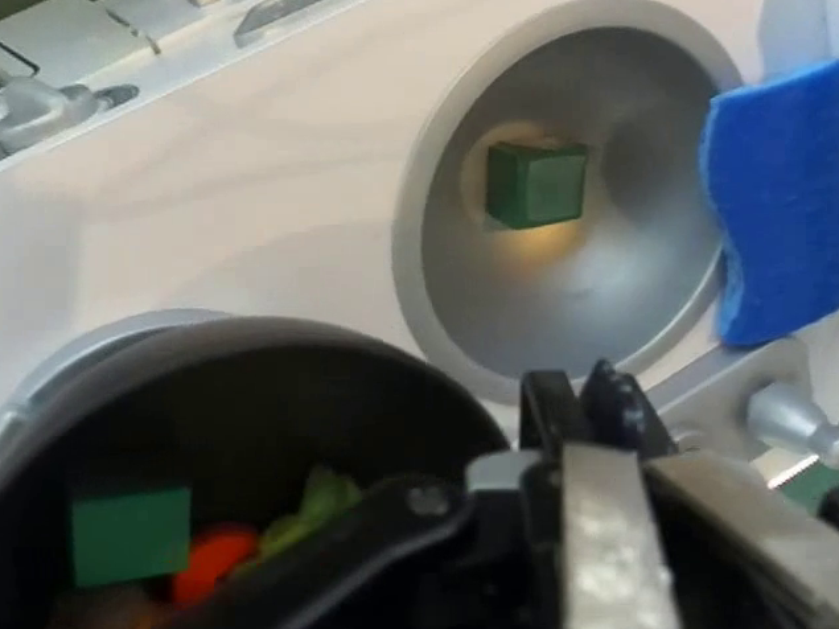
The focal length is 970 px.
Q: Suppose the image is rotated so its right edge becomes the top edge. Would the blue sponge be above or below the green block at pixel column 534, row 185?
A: above
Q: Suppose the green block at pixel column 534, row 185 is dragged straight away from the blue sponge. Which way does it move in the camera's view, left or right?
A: left
